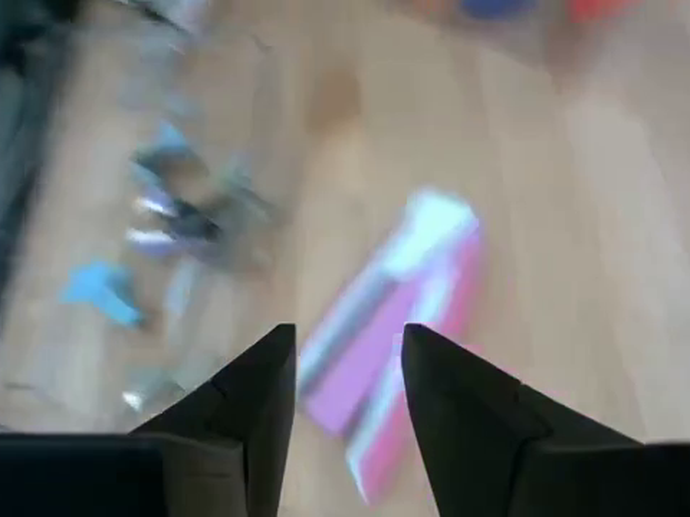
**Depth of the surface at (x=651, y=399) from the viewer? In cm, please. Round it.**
I'd estimate 26 cm.

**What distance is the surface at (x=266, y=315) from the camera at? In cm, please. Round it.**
Estimated at 31 cm.

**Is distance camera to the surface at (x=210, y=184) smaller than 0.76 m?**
Yes

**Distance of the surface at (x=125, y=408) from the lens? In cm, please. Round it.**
30 cm or so.

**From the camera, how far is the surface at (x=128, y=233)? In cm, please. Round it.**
It's roughly 35 cm from the lens.

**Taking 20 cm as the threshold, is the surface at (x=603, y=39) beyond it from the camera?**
Yes

